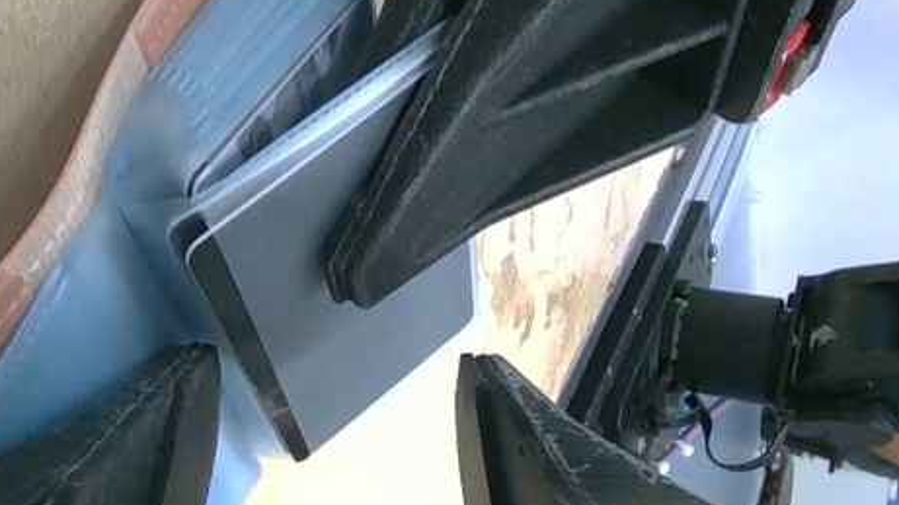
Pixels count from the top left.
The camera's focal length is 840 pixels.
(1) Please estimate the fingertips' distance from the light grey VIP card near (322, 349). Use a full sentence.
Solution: Measured at the fingertips, my distance to the light grey VIP card near (322, 349) is 10mm.
